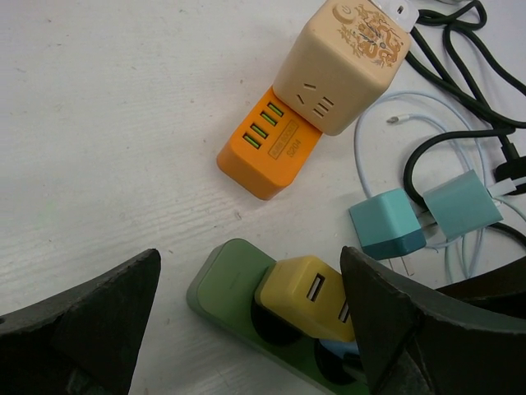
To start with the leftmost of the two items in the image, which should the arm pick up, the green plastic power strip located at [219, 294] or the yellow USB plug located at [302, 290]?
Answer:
the green plastic power strip
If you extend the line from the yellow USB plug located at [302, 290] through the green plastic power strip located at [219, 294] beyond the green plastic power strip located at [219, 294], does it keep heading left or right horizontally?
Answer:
left
